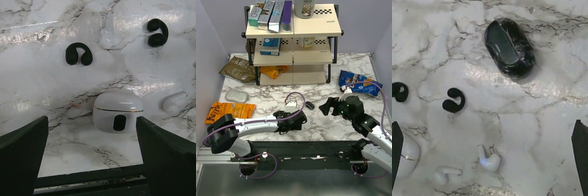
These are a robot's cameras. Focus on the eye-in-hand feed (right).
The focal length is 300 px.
the black oval pod seen at (x=510, y=49) width (real) (cm): 3.8
the black oval pod seen at (x=510, y=49) distance from lens (cm): 29.0
